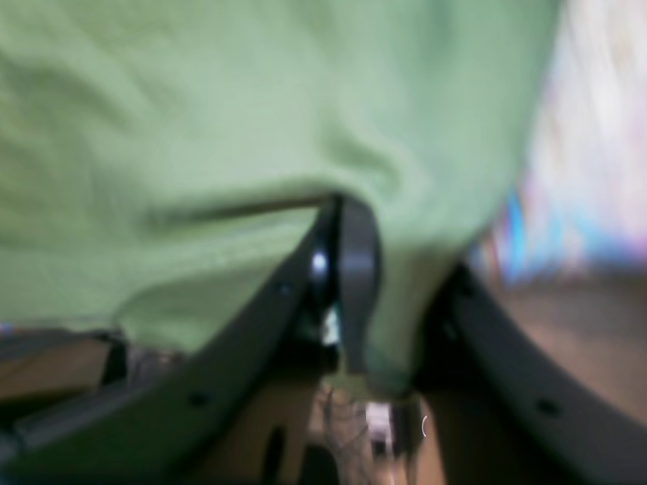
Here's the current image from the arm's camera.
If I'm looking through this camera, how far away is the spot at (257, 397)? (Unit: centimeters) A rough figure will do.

Depth: 6 cm.

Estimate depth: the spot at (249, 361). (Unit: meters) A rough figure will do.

0.07 m.

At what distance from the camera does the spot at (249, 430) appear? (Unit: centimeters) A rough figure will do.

Somewhere near 6 cm.

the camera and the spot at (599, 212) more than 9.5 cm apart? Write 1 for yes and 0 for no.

1

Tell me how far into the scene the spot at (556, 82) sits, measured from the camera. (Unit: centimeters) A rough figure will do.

Looks like 16 cm.

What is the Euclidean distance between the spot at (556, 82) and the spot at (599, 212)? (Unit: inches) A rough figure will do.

About 2 in apart.

